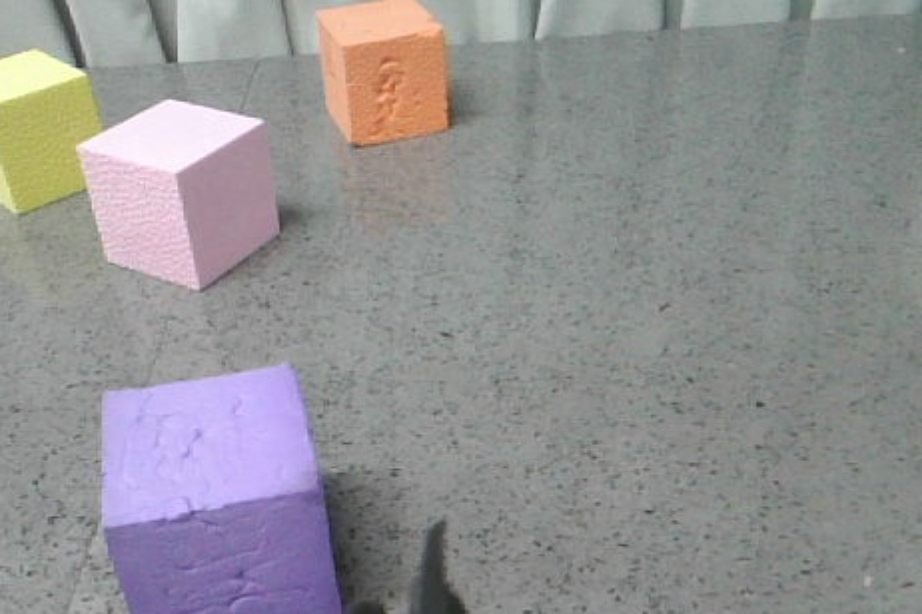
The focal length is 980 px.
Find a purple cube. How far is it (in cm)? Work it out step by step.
Location: (216, 519)
Edges: (106, 536), (322, 488)
Apparent size = √((322 − 106)² + (536 − 488)²) = 221 px
Real size ≈ 5.7 cm
Distance = focal length × real size ÷ apparent size = 980 × 5.7 ÷ 221 = 25.3 cm
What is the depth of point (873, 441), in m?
0.346
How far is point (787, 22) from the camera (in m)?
0.681
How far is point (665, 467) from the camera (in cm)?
34.2
